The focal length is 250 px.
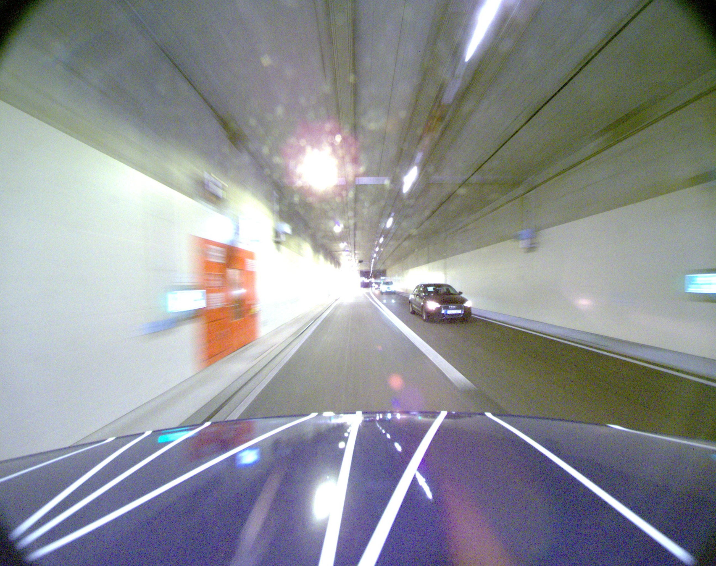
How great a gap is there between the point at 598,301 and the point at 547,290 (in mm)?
1713

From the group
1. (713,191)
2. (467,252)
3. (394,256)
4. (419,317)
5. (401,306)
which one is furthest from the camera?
(394,256)

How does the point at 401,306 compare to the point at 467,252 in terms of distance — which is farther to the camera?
the point at 401,306

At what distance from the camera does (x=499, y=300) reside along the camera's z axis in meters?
10.8

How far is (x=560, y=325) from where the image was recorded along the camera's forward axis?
7.52 m

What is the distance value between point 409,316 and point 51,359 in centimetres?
1065

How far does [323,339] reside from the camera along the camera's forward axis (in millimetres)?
7587

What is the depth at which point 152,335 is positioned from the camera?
11.2 ft

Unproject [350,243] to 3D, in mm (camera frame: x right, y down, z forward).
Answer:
(-688, -3477, 20690)

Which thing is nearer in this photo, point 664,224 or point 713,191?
point 713,191

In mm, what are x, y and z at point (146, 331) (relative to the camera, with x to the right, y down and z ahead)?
(-2856, 606, 3368)

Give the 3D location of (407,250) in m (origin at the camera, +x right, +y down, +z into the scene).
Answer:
(5.41, -3.94, 28.13)

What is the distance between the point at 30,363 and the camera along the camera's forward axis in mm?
2172

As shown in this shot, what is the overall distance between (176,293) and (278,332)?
4.92 metres

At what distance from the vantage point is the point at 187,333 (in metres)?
4.18

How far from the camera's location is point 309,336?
8.16m

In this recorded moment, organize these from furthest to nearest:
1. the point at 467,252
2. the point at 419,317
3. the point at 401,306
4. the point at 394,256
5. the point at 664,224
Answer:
the point at 394,256 > the point at 401,306 > the point at 467,252 > the point at 419,317 > the point at 664,224

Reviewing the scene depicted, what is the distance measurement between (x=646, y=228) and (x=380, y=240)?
1593 centimetres

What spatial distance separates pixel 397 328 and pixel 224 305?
5563 millimetres

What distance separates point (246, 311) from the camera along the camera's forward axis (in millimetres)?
6390

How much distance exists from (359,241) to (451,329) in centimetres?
1402

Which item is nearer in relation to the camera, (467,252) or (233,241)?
(233,241)

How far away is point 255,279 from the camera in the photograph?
7.06 m
